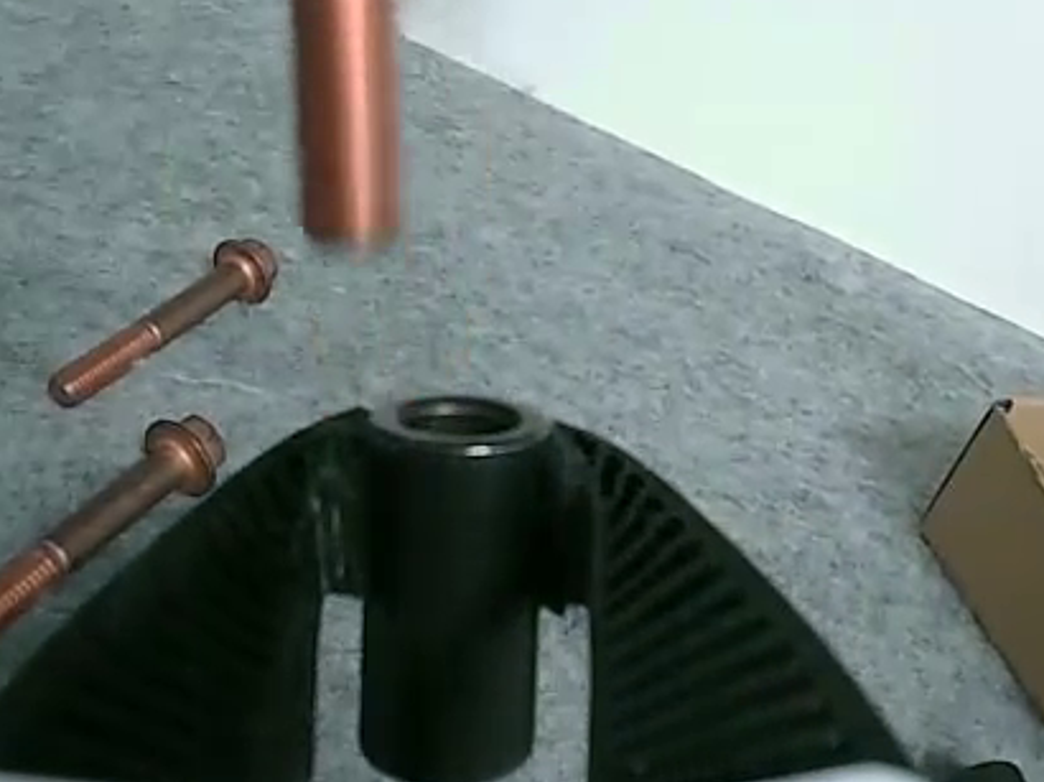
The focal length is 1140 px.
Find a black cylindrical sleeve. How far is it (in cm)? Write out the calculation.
Location: (449, 612)
Edge pixels: (366, 590), (537, 594)
Size in pixels = √((537 − 366)² + (594 − 590)²) = 171 px
Actual size ≈ 1.7 cm
Depth = focal length × actual size / size in pixels = 1140 × 1.7 / 171 = 11.3 cm
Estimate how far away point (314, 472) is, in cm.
11.3
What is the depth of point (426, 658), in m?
0.12
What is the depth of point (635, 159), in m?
0.48
